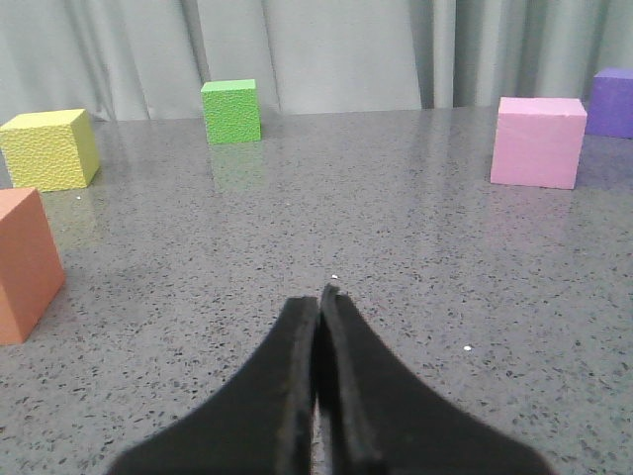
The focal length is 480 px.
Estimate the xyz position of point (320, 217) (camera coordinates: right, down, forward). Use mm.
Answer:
(3, 1, 365)

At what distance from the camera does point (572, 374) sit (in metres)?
0.208

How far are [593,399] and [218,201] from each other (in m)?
0.296

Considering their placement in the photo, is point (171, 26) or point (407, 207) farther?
point (171, 26)

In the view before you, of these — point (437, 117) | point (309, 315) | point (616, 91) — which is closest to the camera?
point (309, 315)

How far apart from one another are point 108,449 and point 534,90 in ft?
2.224

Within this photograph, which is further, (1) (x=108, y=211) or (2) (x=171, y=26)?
(2) (x=171, y=26)

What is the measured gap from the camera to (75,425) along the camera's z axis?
0.198 metres

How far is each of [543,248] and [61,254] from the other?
1.038 feet

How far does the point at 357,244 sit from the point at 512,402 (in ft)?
0.482

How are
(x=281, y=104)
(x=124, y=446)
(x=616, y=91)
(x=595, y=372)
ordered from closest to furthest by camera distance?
(x=124, y=446) < (x=595, y=372) < (x=616, y=91) < (x=281, y=104)

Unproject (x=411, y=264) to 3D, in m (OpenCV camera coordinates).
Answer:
(0.058, 0.030, 0.297)

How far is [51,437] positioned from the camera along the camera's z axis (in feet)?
0.633

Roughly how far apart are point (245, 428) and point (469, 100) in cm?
69.4

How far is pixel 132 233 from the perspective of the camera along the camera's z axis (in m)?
0.357

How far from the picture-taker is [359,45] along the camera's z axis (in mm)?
644

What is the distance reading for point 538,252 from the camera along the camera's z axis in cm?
30.3

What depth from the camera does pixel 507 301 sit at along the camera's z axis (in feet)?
0.848

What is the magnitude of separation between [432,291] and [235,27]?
1.599 feet

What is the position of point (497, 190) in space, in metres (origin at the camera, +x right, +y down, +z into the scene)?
(0.146, -0.020, 0.395)

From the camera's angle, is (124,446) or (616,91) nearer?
(124,446)

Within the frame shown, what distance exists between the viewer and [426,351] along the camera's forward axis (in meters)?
0.226

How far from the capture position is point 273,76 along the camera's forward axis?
65.9 centimetres
